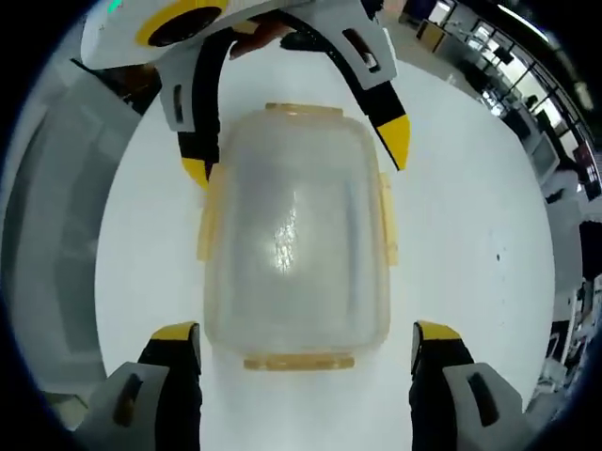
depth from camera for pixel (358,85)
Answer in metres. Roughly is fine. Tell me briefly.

In camera coordinates, pixel (358,85) has a depth of 0.08 m.

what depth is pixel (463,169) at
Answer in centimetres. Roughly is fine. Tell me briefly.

Pixel (463,169) appears at a camera distance of 24 cm.

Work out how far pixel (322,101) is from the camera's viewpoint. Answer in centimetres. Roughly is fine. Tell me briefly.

Seen from the camera, pixel (322,101) lies at a depth of 23 cm.

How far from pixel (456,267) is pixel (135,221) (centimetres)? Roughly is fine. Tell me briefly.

The vector from pixel (135,221) to pixel (456,267) has a length of 39 cm.

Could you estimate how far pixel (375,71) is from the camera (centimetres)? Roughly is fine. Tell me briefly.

From the viewpoint of this photo, pixel (375,71) is 7 cm away.

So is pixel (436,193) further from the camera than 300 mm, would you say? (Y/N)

N

